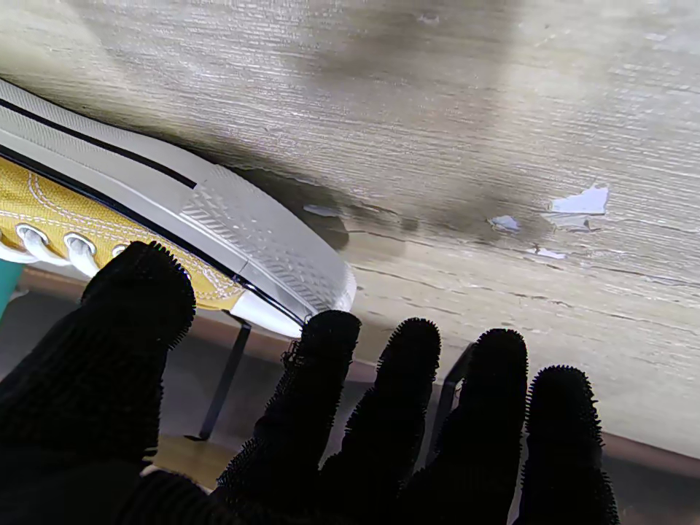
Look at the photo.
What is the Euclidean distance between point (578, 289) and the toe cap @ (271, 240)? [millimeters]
125
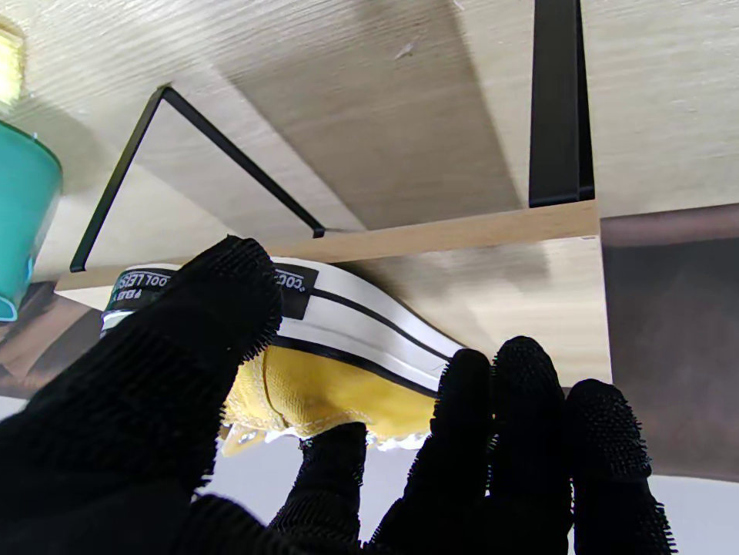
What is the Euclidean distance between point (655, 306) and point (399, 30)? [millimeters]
251
